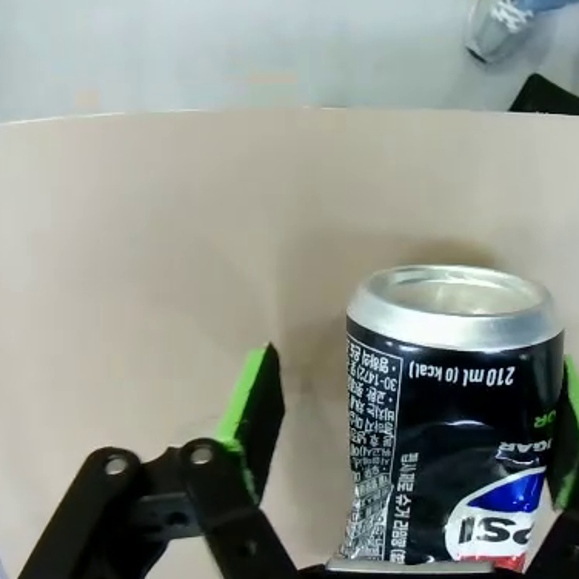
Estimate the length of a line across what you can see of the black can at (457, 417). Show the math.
True size ~ 4.5 cm
Edges: (350, 414), (554, 420)
Size in pixels = sqrt((554 - 350)**2 + (420 - 414)**2) = 204 px
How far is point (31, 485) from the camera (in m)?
0.173
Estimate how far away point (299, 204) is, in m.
0.152
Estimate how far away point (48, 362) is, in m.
0.162
